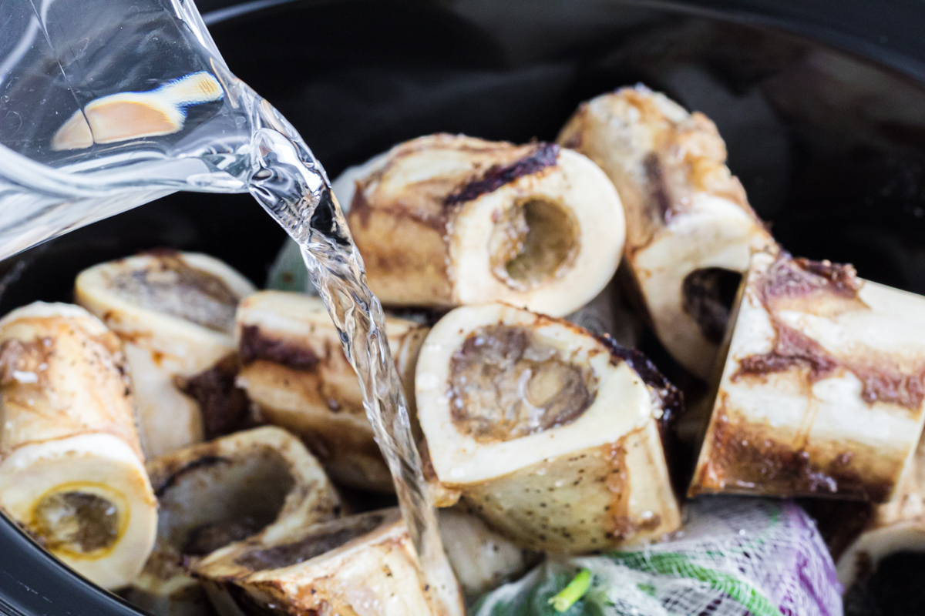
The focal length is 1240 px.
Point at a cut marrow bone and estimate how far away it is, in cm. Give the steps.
Pixel: (672, 213)
Opposite edges: (628, 88), (711, 369)
Apparent span = sqrt((711 - 628)^2 + (369 - 88)^2) = 293 px
Physical span ≈ 6.5 cm
Depth = focal length * physical span / apparent span = 1240 * 6.5 / 293 = 27.5 cm
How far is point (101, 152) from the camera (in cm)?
20.1
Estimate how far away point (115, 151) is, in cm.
20.1
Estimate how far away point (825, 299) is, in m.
0.247
